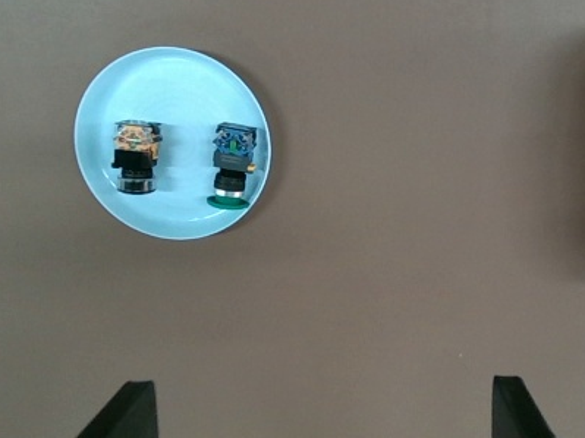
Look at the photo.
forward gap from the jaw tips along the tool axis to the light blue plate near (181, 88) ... 0.381 meters.
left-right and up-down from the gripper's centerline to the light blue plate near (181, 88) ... Left by 0.163 meters; up by 0.111 meters.
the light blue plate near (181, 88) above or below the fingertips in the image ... Above.
